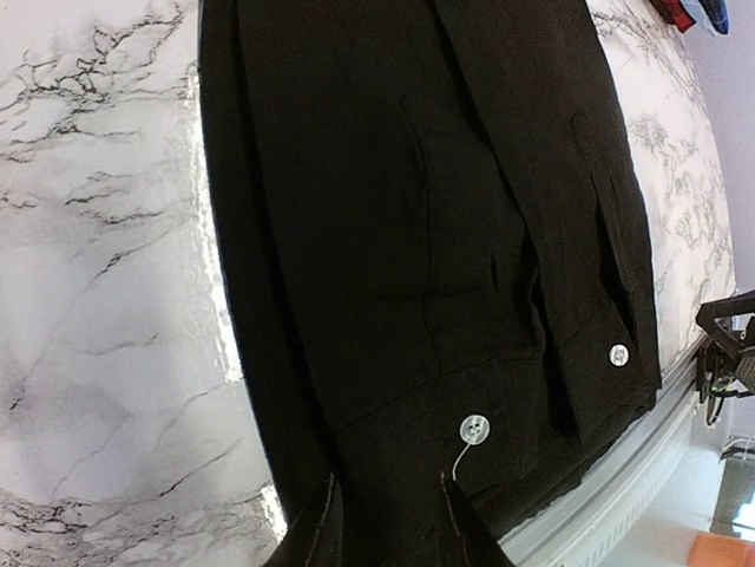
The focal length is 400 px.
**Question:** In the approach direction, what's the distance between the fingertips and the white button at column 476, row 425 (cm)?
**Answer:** 5 centimeters

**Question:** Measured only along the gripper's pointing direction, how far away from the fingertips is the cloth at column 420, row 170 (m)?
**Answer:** 0.09 meters

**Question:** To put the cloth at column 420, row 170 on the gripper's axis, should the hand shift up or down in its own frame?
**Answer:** Up

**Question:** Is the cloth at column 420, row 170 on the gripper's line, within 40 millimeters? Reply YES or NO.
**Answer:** NO

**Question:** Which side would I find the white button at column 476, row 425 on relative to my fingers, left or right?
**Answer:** Right

